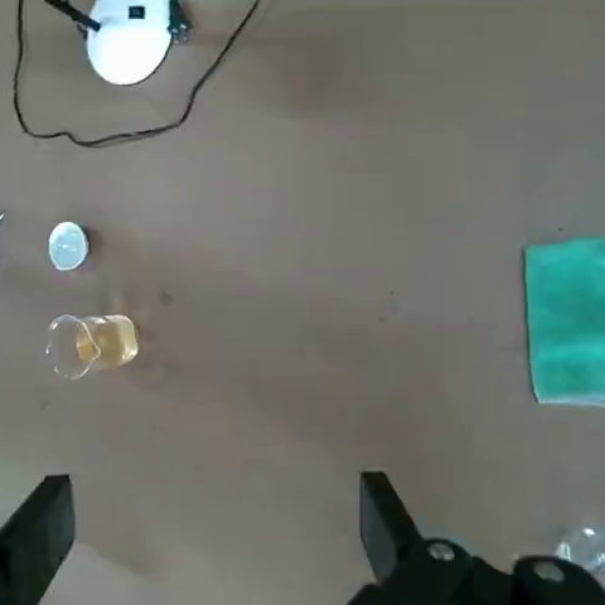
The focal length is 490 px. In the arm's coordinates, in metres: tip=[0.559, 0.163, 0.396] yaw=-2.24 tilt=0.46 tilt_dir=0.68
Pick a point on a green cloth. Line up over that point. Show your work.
Green cloth: at (586, 284)
Spot straight below the gripper: (406, 349)
Offset right in the picture ≈ 0.156 m
Offset up in the picture ≈ 0.066 m
Picture right, in the arm's axes = (cos(yaw), sin(yaw)) = (cos(-2.24), sin(-2.24)) = (-0.620, -0.784)
Picture up, in the arm's axes = (-sin(yaw), cos(yaw)) = (0.784, -0.620)
Move = offset right × picture right + offset up × picture up = 0.156 × (-0.620, -0.784) + 0.066 × (0.784, -0.620) = (-0.045, -0.163) m
Target = tip + move = (0.559, 0.163) + (-0.045, -0.163) = (0.514, 0.000) m
Distance to move = √((-0.045)² + (-0.163)²) = 0.169 m
Lined up already (within 0.02 m)? 0.169 ≥ 0.02, so no
